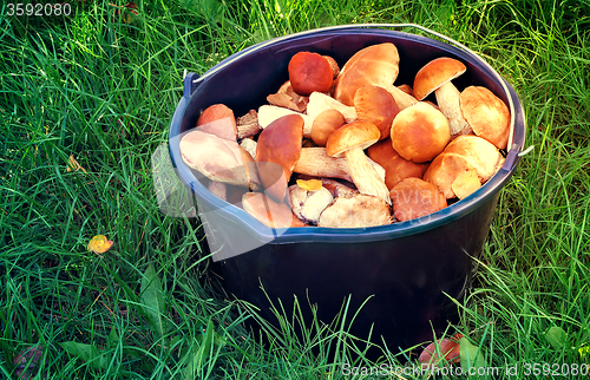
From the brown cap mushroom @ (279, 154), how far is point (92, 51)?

Roughly 36.5 cm.

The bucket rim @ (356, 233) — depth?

Roughly 49.4 cm.

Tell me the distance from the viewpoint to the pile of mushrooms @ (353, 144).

Roughly 56.5 cm.

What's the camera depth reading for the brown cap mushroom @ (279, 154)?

Roughly 56.5 cm.

